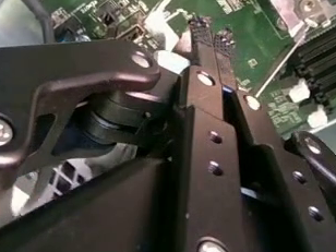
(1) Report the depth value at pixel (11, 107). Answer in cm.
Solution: 8
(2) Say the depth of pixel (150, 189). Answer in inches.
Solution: 3
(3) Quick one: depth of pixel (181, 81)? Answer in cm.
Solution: 12
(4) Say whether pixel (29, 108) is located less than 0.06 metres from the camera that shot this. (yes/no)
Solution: no
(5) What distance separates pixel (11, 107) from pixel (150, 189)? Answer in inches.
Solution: 1
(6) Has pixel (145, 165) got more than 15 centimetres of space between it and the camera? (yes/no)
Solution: no
